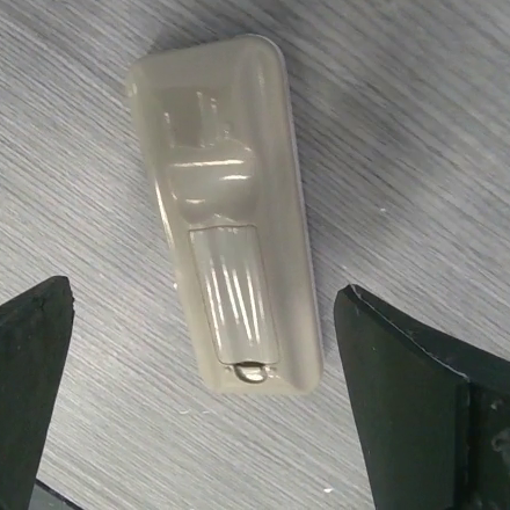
(1) What's the forward offset of the thin beige battery cover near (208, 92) from the fingertips along the tool axis?
Solution: approx. 4.5 cm
